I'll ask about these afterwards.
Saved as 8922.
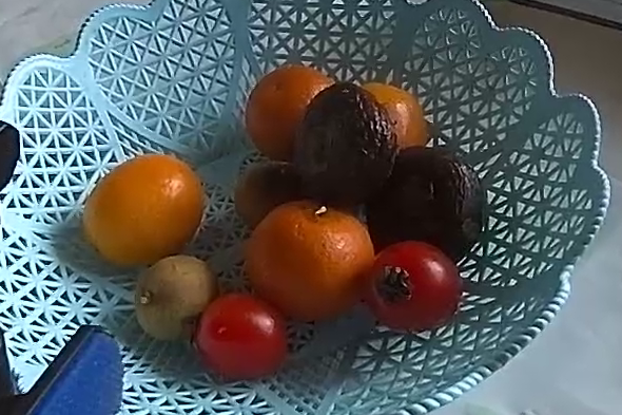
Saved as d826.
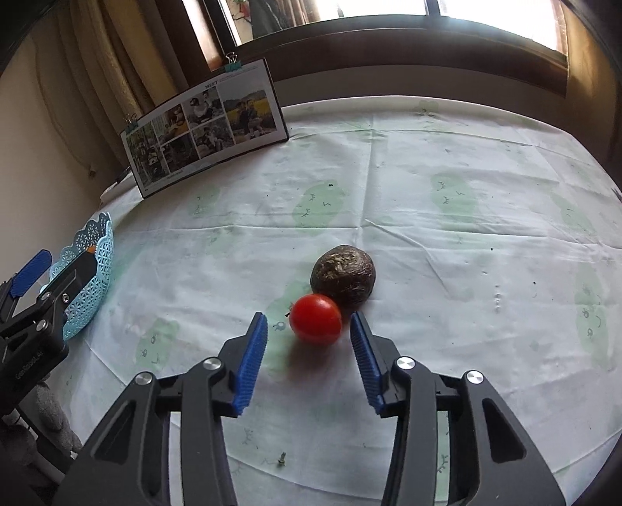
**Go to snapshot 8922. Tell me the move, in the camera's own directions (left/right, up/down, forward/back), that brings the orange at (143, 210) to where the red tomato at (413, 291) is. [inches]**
Right: 3.4 inches, down: 0.8 inches, back: 1.0 inches.

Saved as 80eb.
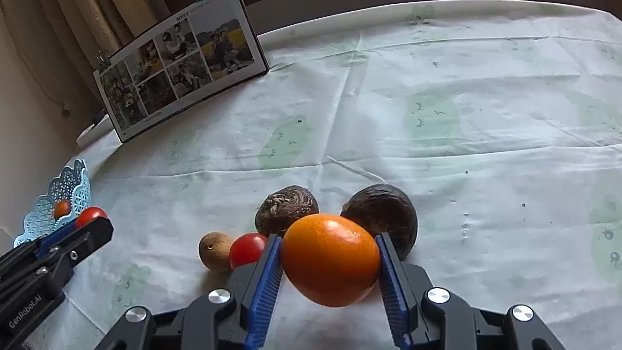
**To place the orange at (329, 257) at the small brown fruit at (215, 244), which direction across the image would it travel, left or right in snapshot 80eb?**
Left.

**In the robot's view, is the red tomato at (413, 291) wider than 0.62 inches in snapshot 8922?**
Yep.

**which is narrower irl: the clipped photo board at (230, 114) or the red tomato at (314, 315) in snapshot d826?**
The red tomato.

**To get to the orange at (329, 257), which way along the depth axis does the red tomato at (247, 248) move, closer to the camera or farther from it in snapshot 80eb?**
Closer.

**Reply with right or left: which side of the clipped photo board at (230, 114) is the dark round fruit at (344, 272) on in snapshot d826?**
Right.

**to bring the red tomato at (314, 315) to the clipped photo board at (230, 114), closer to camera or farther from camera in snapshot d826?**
Farther.

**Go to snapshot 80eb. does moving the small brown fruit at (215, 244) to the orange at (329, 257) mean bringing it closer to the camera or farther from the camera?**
Closer.

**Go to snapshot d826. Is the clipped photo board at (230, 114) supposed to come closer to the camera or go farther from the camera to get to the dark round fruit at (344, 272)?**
Closer.

